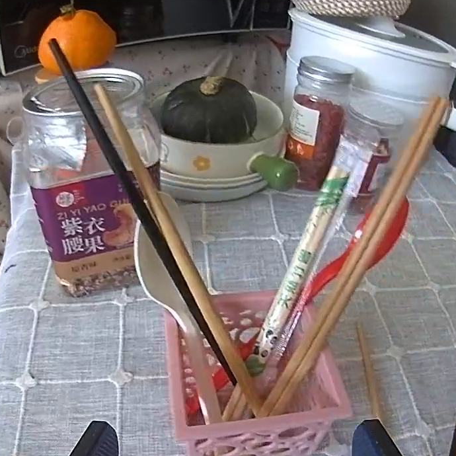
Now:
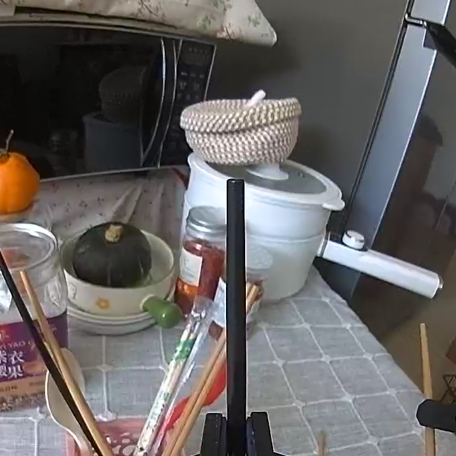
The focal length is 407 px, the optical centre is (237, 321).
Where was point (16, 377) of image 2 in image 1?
[96, 251]
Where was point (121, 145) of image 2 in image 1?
[206, 11]
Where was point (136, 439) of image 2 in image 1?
[261, 318]
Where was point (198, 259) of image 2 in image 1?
[314, 113]
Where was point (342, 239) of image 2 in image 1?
out of view
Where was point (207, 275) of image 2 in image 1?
[326, 131]
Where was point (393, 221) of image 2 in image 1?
out of view
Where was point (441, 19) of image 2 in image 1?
out of view
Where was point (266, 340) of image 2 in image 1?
hidden
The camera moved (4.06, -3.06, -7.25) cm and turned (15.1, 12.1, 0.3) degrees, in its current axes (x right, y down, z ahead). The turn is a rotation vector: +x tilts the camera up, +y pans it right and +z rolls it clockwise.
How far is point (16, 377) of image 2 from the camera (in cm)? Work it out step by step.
Same point in image 1: (96, 251)
Lens distortion: too large to triangulate
Depth ≈ 34.0 cm
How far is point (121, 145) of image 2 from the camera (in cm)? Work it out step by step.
Same point in image 1: (206, 11)
Lens distortion: too large to triangulate
Depth ≈ 61.5 cm
